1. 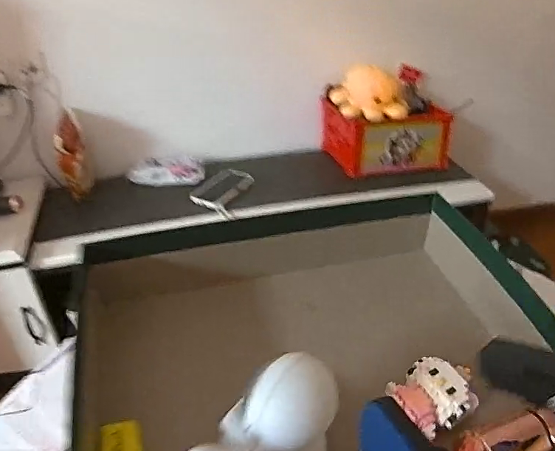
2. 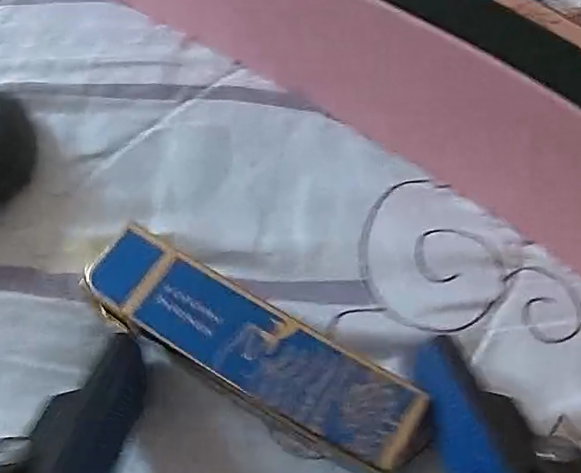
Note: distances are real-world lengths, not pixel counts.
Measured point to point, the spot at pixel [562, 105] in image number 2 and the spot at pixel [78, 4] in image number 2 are 0.175m apart.
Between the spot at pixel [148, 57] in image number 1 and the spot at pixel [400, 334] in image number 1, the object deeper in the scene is the spot at pixel [148, 57] in image number 1.
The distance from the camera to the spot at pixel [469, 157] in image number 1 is 1.527m.
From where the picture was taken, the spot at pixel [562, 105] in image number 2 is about 0.110m away.
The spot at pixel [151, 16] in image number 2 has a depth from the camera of 0.183m.
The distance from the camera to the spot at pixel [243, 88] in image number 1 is 1.176m.
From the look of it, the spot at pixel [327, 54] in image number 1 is 1.194m from the camera.
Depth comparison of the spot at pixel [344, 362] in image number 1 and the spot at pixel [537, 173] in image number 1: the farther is the spot at pixel [537, 173] in image number 1.
